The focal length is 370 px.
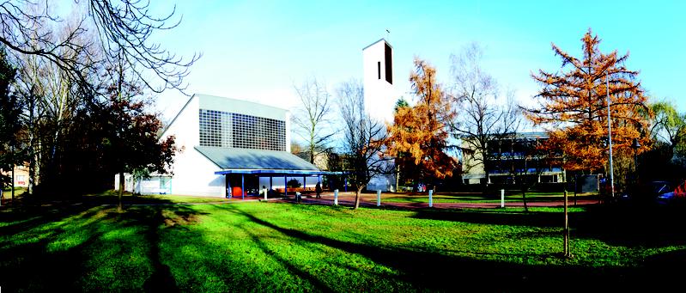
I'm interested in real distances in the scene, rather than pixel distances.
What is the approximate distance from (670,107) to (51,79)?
5783 cm

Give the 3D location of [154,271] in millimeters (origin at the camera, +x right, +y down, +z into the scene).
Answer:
(-3784, 2494, 7367)

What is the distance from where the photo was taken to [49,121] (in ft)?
73.8

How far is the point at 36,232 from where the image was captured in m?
10.8

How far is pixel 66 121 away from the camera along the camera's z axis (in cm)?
2248

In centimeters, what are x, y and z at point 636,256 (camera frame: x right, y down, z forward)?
(659, 247, 825)

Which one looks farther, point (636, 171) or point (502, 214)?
point (636, 171)

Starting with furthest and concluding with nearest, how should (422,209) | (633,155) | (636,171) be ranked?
(633,155) > (636,171) > (422,209)

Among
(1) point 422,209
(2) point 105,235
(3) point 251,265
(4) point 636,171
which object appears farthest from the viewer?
(4) point 636,171

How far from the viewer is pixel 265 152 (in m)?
41.4

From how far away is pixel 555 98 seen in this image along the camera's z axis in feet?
89.8

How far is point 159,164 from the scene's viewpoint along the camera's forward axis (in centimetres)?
1747

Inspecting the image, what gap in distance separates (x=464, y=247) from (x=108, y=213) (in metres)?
14.3

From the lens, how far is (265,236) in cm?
1142

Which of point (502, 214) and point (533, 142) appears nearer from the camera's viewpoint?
point (502, 214)

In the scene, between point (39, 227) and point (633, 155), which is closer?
point (39, 227)

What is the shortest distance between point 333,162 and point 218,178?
57.3 ft

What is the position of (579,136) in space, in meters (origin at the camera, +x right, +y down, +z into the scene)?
(16.65, -0.73, 25.94)

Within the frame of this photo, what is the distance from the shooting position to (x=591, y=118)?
26.4 m

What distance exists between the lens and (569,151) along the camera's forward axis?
84.8 ft

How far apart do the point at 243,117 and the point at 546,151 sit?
29035 millimetres

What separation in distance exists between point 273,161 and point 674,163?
41.2 metres

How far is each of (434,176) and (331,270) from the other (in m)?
29.5
